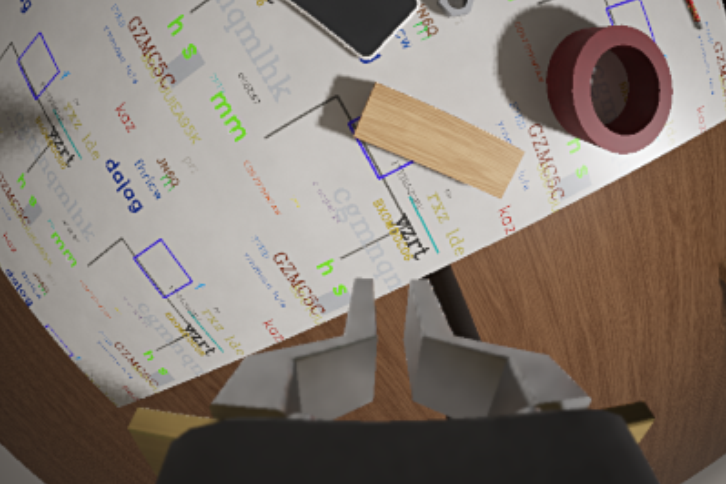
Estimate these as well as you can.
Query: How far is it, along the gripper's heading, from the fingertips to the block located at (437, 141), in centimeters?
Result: Approx. 21.0 cm.
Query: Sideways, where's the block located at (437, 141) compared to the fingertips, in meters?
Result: Right: 0.052 m.
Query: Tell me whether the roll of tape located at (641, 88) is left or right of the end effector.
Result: Right.
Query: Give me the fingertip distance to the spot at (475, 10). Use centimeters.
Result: Approx. 28.0 cm.
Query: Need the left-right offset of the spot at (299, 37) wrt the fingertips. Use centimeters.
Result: Left: 5.6 cm.
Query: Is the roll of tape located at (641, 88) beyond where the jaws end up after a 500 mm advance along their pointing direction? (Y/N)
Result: N.
